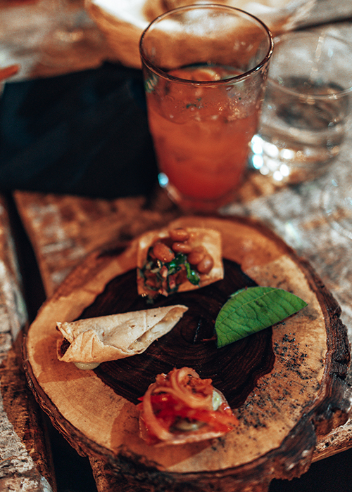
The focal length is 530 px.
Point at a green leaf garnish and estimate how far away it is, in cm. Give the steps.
Position in the image: (254, 312)
Endpoints: (215, 328), (295, 295)
Apparent size = sqrt((295 - 215)^2 + (328 - 295)^2) = 87 px
Physical size: about 4.8 cm
Distance from the camera = focal length * physical size / apparent size = 530 * 4.8 / 87 = 29.2 cm
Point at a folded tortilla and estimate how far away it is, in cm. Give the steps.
Position in the image: (115, 334)
Endpoints: (58, 349), (187, 308)
Apparent size = sqrt((187 - 58)^2 + (349 - 308)^2) = 135 px
Physical size: about 7.4 cm
Distance from the camera = focal length * physical size / apparent size = 530 * 7.4 / 135 = 29.1 cm
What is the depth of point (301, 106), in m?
0.418
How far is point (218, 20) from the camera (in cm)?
34.5
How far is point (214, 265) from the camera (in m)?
0.318
